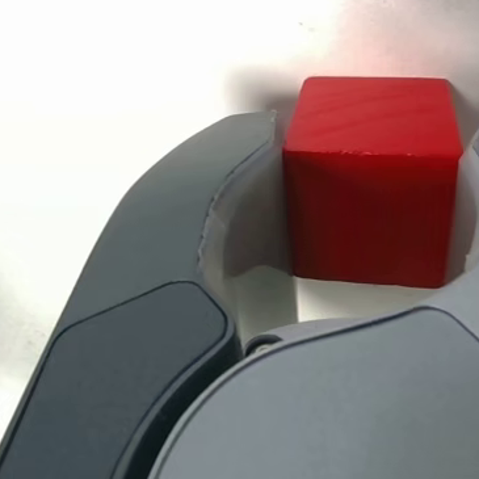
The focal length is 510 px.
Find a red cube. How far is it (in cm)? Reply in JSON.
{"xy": [369, 177], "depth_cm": 11.2}
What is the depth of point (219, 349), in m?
0.067
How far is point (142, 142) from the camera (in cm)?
17.4
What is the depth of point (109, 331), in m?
0.070
